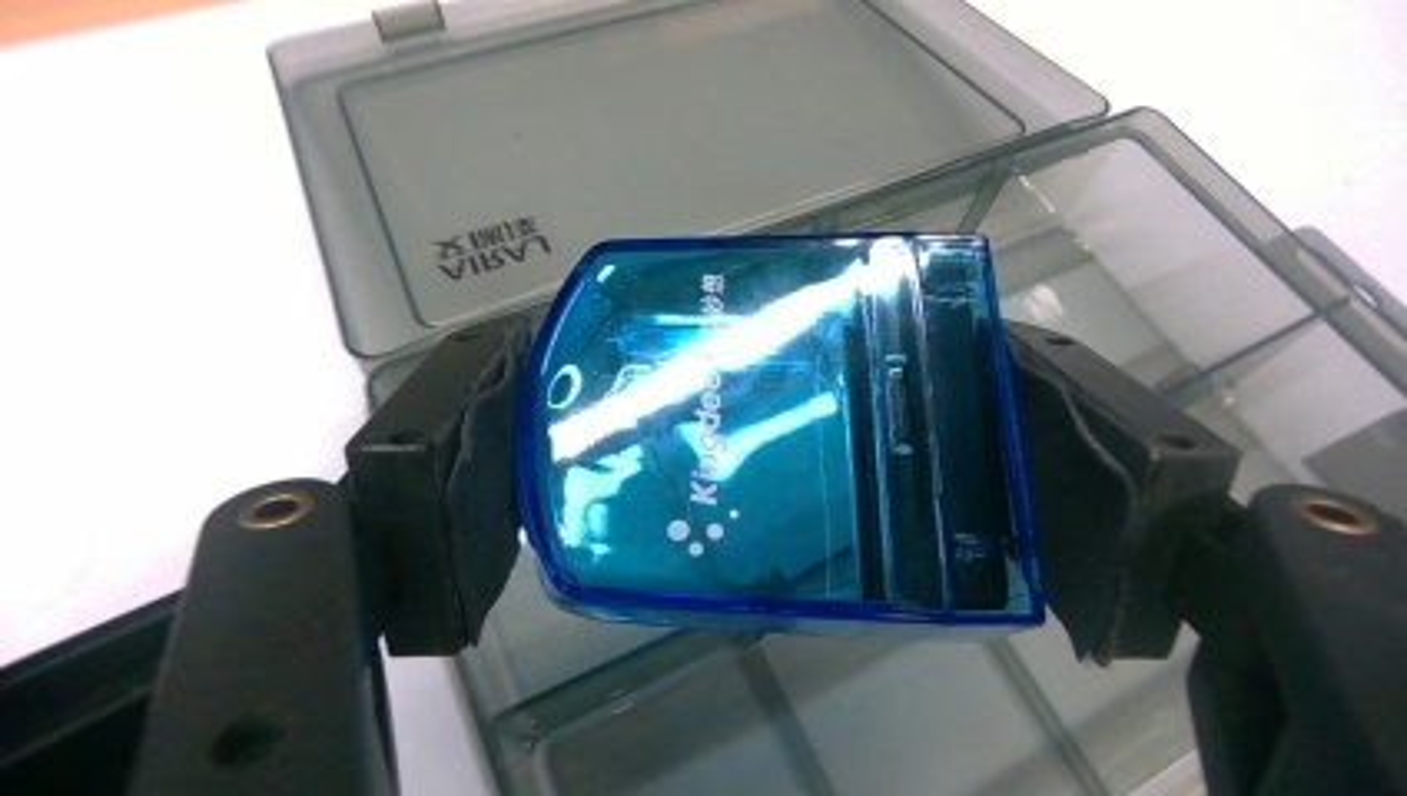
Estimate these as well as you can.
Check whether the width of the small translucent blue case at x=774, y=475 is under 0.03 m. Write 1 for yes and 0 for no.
0
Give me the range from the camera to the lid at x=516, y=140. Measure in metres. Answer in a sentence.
The depth is 0.214 m.
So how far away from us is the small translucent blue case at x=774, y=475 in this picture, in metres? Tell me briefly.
0.086 m.
